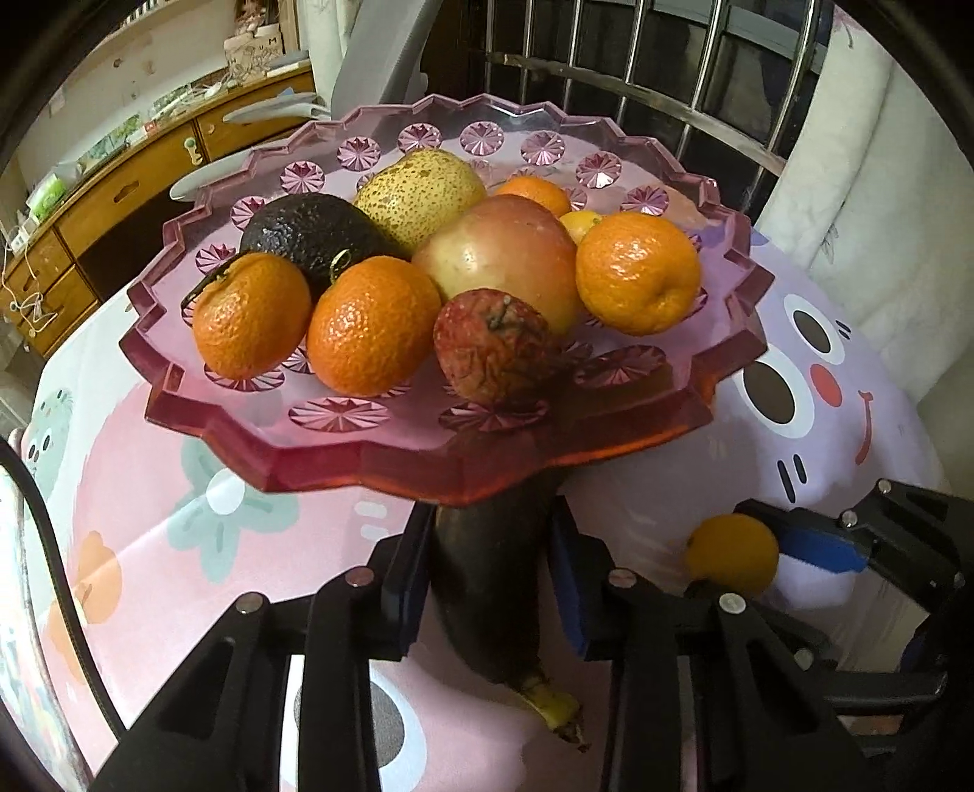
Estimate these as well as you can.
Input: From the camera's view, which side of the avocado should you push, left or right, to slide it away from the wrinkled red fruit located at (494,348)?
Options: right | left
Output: right
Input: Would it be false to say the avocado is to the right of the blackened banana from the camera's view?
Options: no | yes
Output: yes
